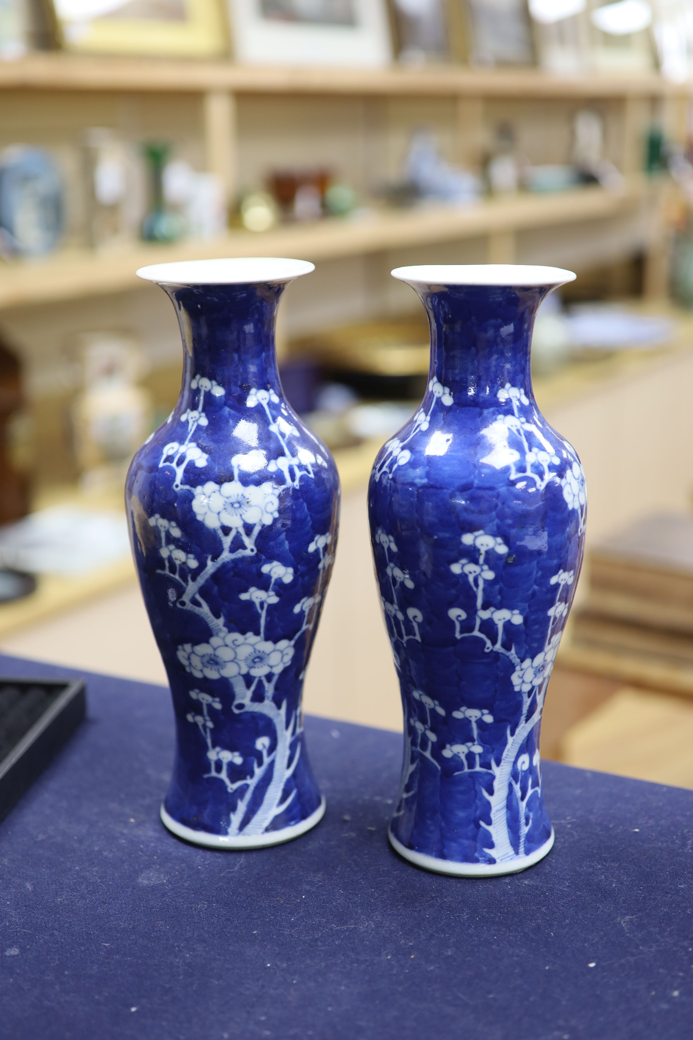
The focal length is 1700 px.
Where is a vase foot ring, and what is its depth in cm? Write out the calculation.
Position in the image: (471, 866)
Edges: (392, 845), (537, 862)
Size in the image = sqrt((537 - 392)^2 + (862 - 845)^2) = 146 px
True size: about 7.7 cm
Distance = focal length * true size / size in the image = 1700 * 7.7 / 146 = 89.7 cm
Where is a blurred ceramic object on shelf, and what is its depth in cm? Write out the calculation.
Position in the image: (109, 409)
Edges: (105, 484), (113, 334)
Size in the image = sqrt((113 - 105)^2 + (484 - 334)^2) = 150 px
True size: about 16.1 cm
Distance = focal length * true size / size in the image = 1700 * 16.1 / 150 = 182.5 cm
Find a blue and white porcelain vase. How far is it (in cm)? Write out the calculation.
Position in the image: (477, 572)
Edges: (473, 876), (481, 268)
Size in the image = sqrt((481 - 473)^2 + (876 - 268)^2) = 608 px
True size: about 30.5 cm
Distance = focal length * true size / size in the image = 1700 * 30.5 / 608 = 85.3 cm
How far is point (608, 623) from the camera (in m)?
1.604
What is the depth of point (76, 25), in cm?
169.9
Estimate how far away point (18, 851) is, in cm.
92.6
